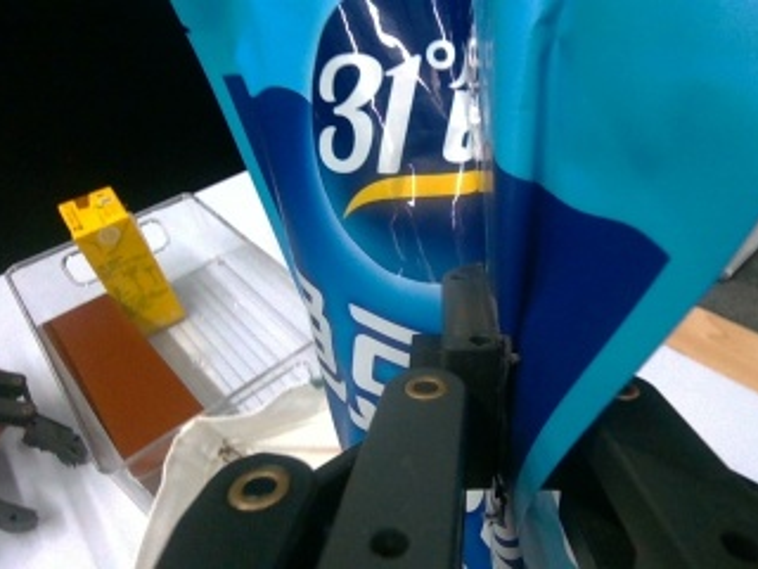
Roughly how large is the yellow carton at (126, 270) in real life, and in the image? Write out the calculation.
Physical span ≈ 11.8 cm
Edge pixels: (86, 196), (157, 328)
Span in the image = √((157 − 86)² + (328 − 196)²) = 150 px
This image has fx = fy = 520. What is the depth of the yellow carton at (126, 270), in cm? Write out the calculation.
Distance from the camera = focal length × physical span ÷ span in the image = 520 × 11.8 ÷ 150 = 40.9 cm
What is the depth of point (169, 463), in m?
0.245
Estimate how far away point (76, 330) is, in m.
0.368
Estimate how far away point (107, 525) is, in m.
0.320
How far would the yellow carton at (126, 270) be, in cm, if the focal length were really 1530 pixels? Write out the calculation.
Distance from the camera = focal length × physical span ÷ span in the image = 1530 × 11.8 ÷ 150 = 120.4 cm
